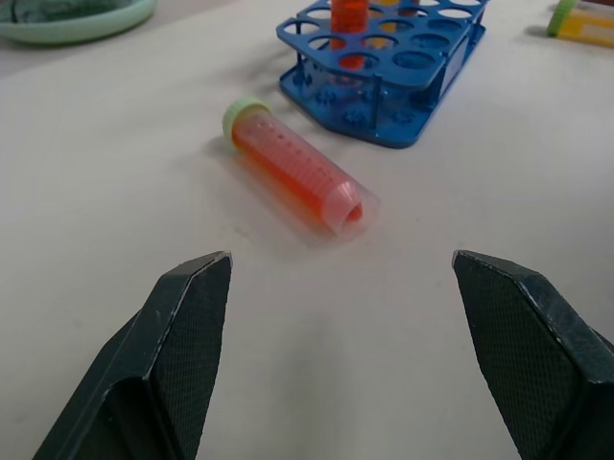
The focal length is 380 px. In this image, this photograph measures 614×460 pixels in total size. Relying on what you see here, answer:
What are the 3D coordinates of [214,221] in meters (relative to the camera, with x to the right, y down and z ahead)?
(-0.049, -0.006, 0.203)

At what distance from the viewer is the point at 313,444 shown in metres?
0.122

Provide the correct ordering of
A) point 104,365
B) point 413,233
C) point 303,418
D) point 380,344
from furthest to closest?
point 413,233 → point 380,344 → point 303,418 → point 104,365

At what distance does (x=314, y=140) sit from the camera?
0.849 feet

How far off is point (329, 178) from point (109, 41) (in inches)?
13.83

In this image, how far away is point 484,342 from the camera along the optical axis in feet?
0.282

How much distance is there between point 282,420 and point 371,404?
0.031 meters

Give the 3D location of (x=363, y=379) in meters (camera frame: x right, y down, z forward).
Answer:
(0.022, 0.055, 0.138)

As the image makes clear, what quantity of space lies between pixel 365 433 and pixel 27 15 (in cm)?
52.6

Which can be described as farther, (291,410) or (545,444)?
(291,410)

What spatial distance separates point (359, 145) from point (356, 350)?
0.495 ft

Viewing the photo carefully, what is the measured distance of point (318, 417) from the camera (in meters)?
0.129

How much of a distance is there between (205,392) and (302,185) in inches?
5.26

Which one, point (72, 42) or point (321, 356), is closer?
point (321, 356)

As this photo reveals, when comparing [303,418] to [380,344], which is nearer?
[303,418]

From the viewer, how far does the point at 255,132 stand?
0.221 meters

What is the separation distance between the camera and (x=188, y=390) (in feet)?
0.224

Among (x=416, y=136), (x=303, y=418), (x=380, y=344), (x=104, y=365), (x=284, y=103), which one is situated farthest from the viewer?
(x=284, y=103)

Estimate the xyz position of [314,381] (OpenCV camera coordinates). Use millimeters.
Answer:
(3, 55, 138)

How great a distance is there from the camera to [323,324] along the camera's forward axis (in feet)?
0.515

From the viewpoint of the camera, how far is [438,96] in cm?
26.9

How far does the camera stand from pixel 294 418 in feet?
0.420

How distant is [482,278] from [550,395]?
30 millimetres
